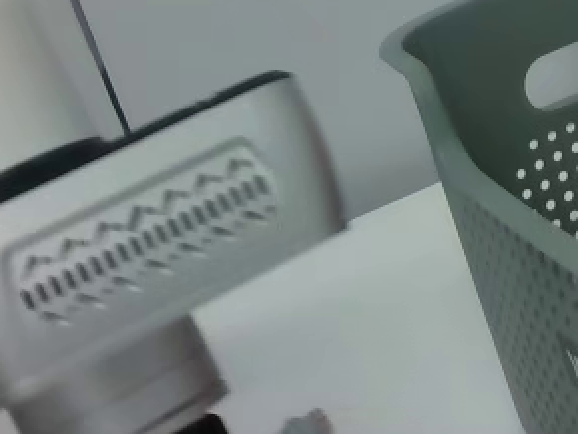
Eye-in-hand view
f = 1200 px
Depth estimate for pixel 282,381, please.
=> 66.2cm
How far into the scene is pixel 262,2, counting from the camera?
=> 81.4cm
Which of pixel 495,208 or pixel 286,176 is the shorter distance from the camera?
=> pixel 286,176
